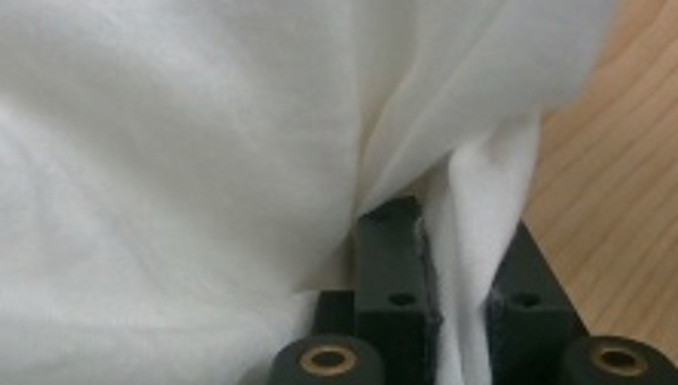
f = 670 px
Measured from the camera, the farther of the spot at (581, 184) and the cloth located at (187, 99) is the spot at (581, 184).
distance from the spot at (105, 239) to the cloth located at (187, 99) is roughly 3 centimetres
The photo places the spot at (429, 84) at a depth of 11 centimetres.
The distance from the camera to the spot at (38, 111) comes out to 13 centimetres.
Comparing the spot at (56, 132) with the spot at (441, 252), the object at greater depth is the spot at (56, 132).
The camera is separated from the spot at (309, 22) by 12 centimetres.
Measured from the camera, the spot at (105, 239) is 12 centimetres away.
